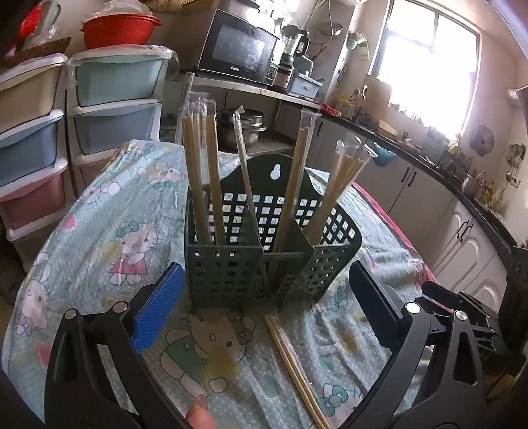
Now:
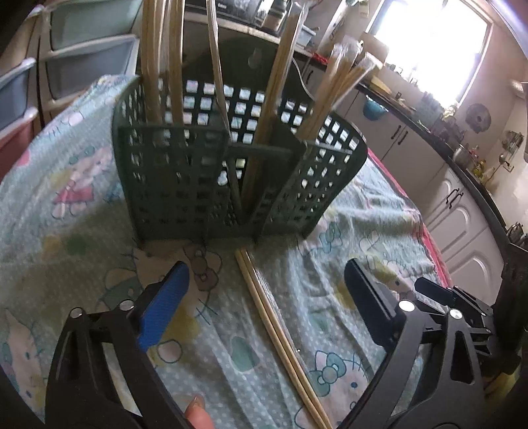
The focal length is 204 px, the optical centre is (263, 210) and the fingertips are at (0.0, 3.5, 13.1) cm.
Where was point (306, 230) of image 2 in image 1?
[317, 296]
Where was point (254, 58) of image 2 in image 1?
[274, 172]
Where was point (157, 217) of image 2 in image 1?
[209, 295]
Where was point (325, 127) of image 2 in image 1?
[331, 217]
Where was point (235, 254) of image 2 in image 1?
[264, 318]
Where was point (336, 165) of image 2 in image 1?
[337, 254]
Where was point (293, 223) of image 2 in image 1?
[307, 292]
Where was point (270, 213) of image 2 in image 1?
[290, 288]
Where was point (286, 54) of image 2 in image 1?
[299, 167]
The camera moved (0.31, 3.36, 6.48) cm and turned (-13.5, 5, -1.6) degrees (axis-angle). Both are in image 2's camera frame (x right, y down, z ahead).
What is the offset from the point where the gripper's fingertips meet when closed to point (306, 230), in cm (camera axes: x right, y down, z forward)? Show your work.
In image 1: (317, 296)
Lens distortion: too large to triangulate
Estimated depth ≈ 21.2 cm
Right of the camera = (x − centre x) × depth ÷ focal length = (306 − 263) × 21.2 ÷ 204 = 4.5 cm
Down from the camera = (y − centre y) × depth ÷ focal length = (230 − 210) × 21.2 ÷ 204 = 2.1 cm
Offset = (right, down, depth) − fingertips = (4.5, 2.1, 21.2) − (0.0, 3.5, 13.1) = (4.5, -1.4, 8.1) cm
If I closed now, would that point be between the fingertips? no
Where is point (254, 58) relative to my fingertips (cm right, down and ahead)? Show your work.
In image 1: (274, 172)
Lens distortion: too large to triangulate
Estimated depth ≈ 12.9 cm
Right of the camera ≈ -0.7 cm
Down from the camera ≈ -12.1 cm
Offset = (right, down, depth) − fingertips = (-0.7, -12.1, 12.9) − (0.0, 3.5, 13.1) = (-0.7, -15.6, -0.2) cm
If I closed now, would that point be between the fingertips? no
